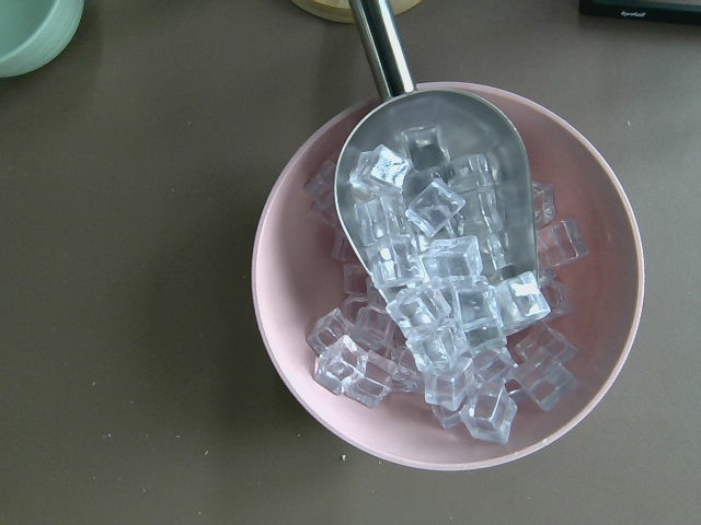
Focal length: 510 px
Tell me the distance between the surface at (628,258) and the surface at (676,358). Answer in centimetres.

13.5 centimetres

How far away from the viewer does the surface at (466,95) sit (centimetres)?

24.5 centimetres

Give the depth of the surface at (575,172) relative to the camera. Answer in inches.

11.0 inches

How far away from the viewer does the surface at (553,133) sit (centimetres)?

26.9 centimetres

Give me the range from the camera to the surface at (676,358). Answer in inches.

13.7 inches

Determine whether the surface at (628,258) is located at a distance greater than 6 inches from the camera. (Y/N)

Y

